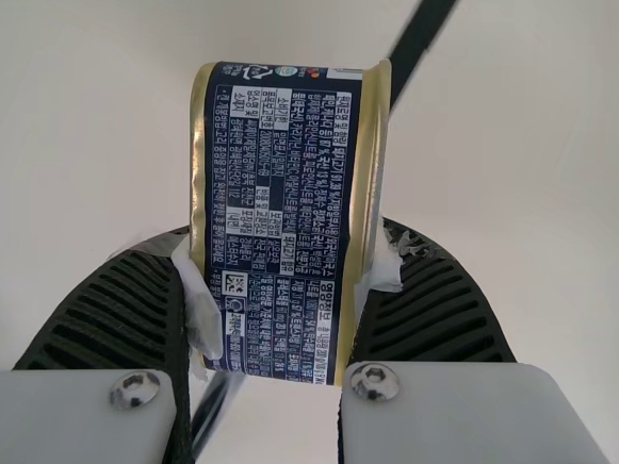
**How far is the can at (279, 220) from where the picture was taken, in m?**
Approximately 0.10 m

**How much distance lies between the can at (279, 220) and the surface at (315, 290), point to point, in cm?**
Approximately 2 cm

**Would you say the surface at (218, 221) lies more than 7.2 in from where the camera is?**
No

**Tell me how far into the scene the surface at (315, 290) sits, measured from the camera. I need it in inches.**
Approximately 4 in

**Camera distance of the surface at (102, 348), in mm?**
Approximately 76 mm

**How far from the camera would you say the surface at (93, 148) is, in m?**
Approximately 0.25 m

